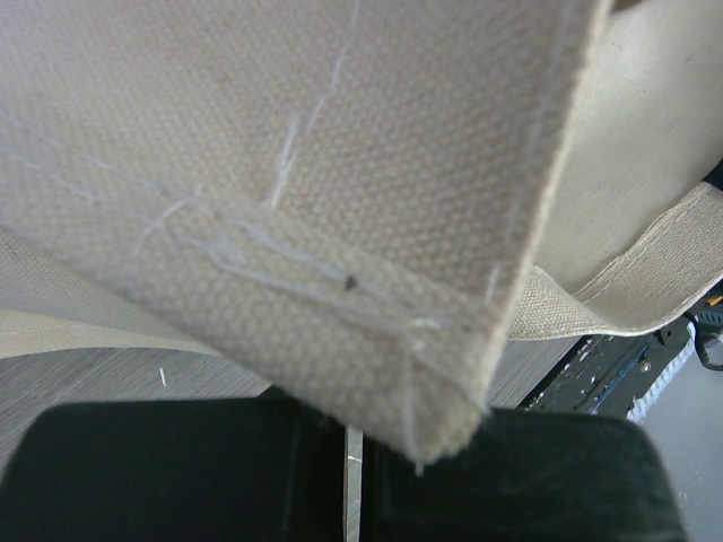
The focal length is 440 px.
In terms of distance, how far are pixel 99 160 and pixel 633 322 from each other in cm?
15.4

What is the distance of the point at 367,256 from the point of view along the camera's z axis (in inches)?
2.42

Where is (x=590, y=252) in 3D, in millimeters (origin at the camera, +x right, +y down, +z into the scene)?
(84, -8, 162)

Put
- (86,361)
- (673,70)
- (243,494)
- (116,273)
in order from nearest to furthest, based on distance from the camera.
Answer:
(243,494)
(116,273)
(673,70)
(86,361)

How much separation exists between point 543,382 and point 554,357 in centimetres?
2.3

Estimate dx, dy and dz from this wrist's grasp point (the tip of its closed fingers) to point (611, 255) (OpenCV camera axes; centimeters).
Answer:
(9.3, -2.3, 1.0)

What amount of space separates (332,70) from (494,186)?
0.03 meters

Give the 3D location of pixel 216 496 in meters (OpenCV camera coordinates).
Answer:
(-0.010, 0.016, 0.031)

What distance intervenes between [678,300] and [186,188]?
0.508ft

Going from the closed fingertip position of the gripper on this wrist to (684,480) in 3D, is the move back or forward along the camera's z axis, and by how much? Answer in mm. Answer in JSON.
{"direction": "forward", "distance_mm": 360}

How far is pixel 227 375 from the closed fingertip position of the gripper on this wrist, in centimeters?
12.9

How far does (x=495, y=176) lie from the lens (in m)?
0.06

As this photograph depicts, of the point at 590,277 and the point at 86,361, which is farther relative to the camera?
the point at 86,361

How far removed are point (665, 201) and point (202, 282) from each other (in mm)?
163

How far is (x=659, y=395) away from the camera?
1.505ft

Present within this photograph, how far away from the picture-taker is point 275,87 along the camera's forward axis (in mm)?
74

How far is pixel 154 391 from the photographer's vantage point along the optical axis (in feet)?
0.76

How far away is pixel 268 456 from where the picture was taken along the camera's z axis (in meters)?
0.03

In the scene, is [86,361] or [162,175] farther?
[86,361]

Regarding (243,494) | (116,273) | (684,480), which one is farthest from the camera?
(684,480)

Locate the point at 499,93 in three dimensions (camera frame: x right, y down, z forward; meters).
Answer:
(0.020, -0.026, 0.063)

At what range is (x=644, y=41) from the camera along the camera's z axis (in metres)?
0.15

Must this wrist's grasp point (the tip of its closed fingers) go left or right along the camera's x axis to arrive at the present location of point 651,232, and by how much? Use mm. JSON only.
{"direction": "right", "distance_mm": 105}

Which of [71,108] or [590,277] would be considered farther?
[590,277]

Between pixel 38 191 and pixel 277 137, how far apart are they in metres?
0.04

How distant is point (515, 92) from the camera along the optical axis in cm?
6.2

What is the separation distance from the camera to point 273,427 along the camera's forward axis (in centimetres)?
3.5
